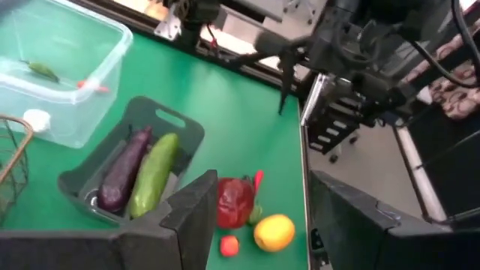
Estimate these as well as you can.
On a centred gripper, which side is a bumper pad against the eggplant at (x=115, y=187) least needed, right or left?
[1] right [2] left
1
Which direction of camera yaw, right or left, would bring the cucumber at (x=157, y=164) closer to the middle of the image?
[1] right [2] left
2
